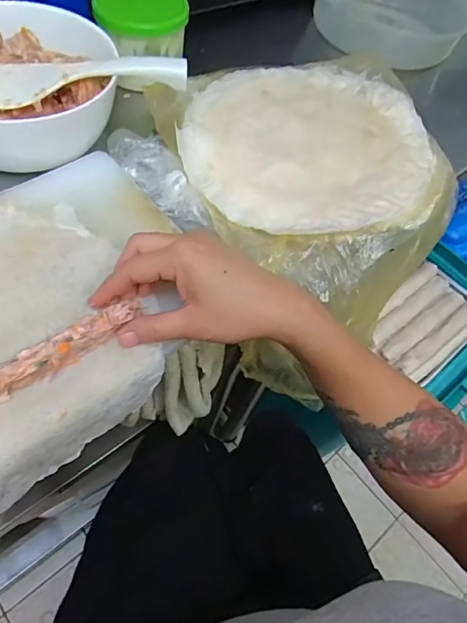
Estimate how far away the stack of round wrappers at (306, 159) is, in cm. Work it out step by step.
Edge pixels: (179, 156), (429, 139)
Real size ≈ 25.1 cm
Size in pixels = sqrt((429 - 179)^2 + (156 - 139)^2) = 251 px
Focal length ≈ 450 px
Distance from the camera = focal length * real size / size in pixels = 450 * 25.1 / 251 = 45.0 cm
